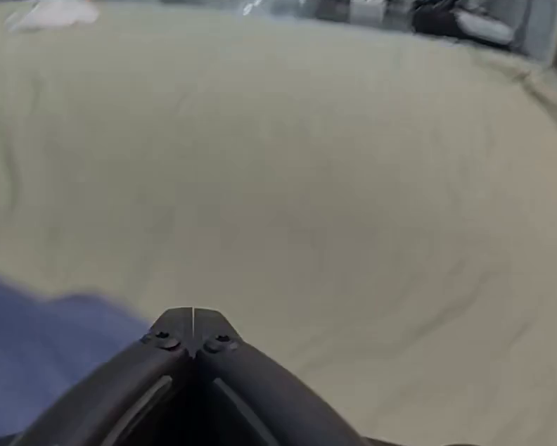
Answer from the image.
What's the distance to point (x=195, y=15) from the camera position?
roughly 0.892 m
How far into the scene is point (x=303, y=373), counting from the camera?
roughly 0.261 m
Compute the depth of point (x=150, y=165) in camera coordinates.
roughly 0.401 m
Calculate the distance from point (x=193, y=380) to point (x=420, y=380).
roughly 0.227 m
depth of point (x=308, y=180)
roughly 0.421 m
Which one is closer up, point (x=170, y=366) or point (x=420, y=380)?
point (x=170, y=366)
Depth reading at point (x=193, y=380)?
roughly 0.090 m
